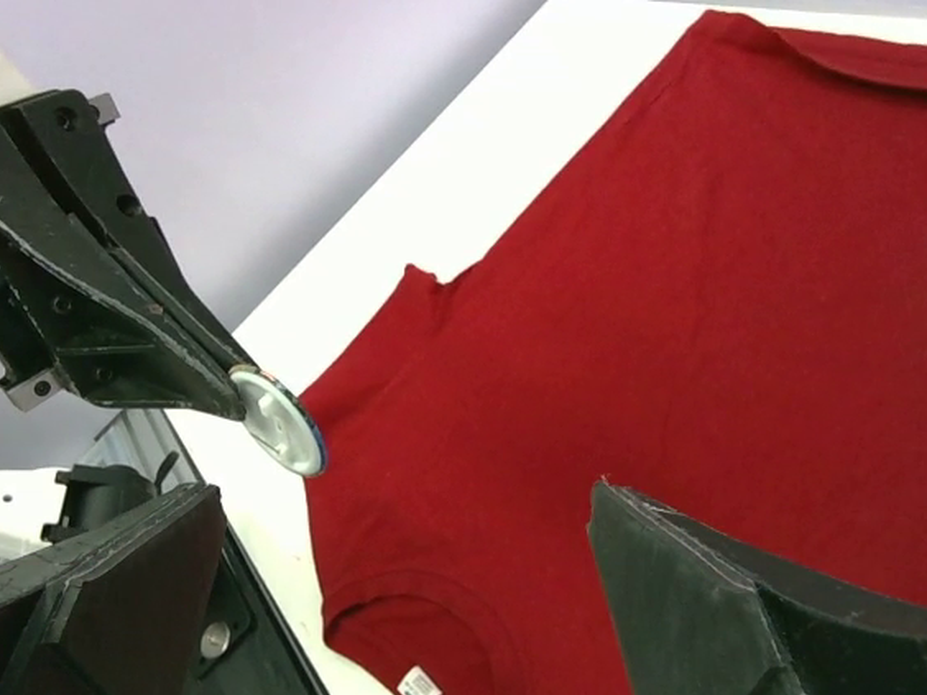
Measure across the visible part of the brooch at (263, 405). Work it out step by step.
True size ~ 4.3 cm
Edge pixels: (232, 369), (321, 471)
Size in the image = sqrt((321 - 232)**2 + (471 - 369)**2) = 135 px
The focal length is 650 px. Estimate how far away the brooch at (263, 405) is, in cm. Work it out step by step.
Depth = focal length * true size / size in the image = 650 * 4.3 / 135 = 20.7 cm
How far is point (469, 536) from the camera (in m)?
0.47
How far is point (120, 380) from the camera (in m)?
0.24
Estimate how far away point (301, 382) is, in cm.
65.9
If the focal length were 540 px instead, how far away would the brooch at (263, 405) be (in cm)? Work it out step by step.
Depth = focal length * true size / size in the image = 540 * 4.3 / 135 = 17.2 cm
